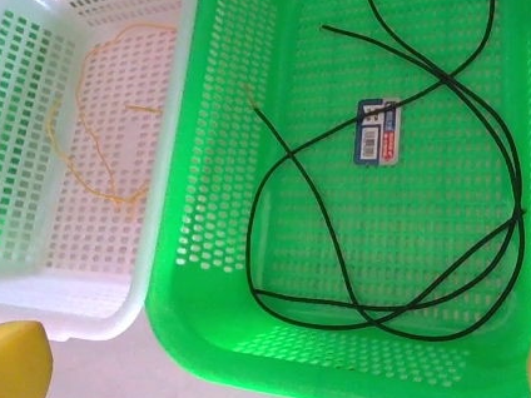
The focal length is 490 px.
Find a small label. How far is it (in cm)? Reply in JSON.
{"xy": [378, 130], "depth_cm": 38.4}
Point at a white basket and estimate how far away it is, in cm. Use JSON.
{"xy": [16, 243], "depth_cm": 49.0}
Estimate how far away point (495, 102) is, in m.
0.352
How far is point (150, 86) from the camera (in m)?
0.502
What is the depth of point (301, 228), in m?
0.391
